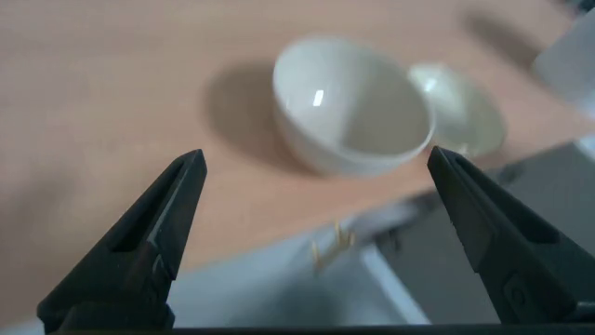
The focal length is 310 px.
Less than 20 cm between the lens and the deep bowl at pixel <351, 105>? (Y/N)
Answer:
N
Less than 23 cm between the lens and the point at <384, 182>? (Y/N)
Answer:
N
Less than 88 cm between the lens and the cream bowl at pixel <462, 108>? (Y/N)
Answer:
Y
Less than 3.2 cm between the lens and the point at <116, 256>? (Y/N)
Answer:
N
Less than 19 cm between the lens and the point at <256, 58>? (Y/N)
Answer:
N
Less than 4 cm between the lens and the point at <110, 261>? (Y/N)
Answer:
N
